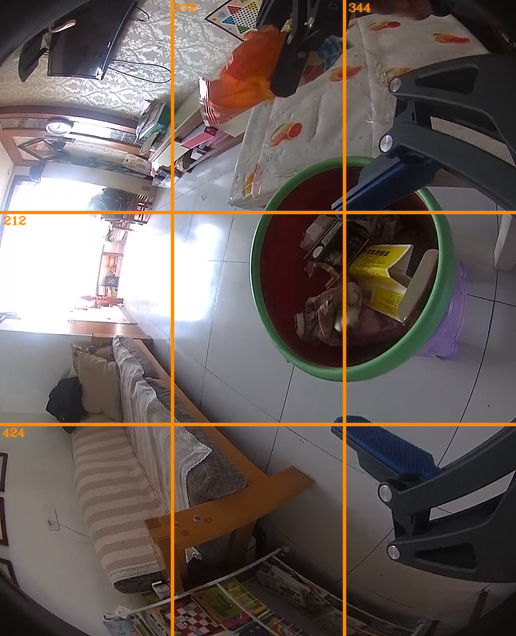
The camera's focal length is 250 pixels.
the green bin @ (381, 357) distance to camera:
7.0 inches.
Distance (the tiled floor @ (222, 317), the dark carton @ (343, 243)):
38.8 inches.
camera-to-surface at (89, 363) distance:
57.3 inches.
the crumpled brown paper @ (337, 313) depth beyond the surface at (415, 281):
3.7 inches.
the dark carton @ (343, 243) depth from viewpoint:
11.1 inches.
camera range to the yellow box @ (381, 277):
8.5 inches.
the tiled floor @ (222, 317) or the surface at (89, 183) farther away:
The surface at (89, 183).
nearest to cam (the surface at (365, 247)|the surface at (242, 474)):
The surface at (365, 247).
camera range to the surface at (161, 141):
50.5 inches.
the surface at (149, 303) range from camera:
87.5 inches.
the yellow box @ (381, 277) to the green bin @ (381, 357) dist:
3.3 inches.
